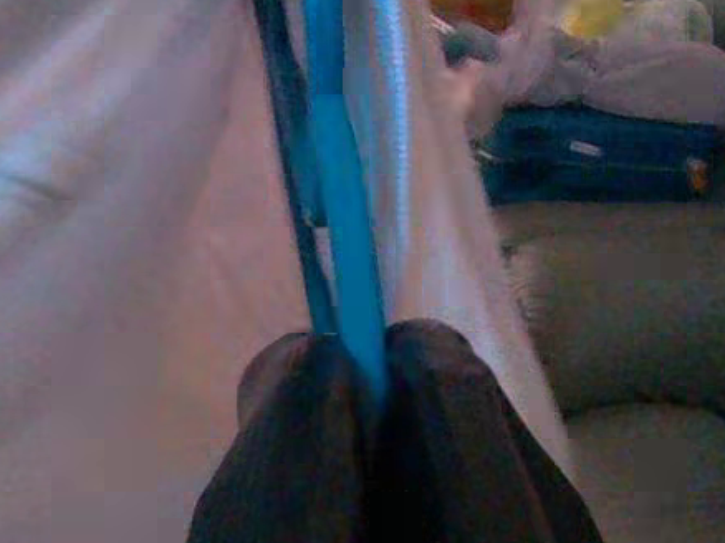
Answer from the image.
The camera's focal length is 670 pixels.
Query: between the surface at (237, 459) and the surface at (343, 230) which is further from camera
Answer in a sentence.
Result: Between the surface at (343, 230) and the surface at (237, 459), the one that lies farther from the camera is the surface at (343, 230).
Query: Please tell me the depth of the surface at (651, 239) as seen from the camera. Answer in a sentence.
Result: The surface at (651, 239) is at a depth of 0.863 m.
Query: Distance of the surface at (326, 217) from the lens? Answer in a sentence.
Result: The surface at (326, 217) is at a depth of 0.100 m.
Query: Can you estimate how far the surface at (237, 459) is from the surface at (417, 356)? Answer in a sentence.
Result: The real-world distance between the surface at (417, 356) and the surface at (237, 459) is approximately 0.026 m.
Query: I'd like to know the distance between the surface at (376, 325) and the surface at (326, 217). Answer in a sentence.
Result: Taking depth into account, the surface at (376, 325) and the surface at (326, 217) are 0.021 m apart.
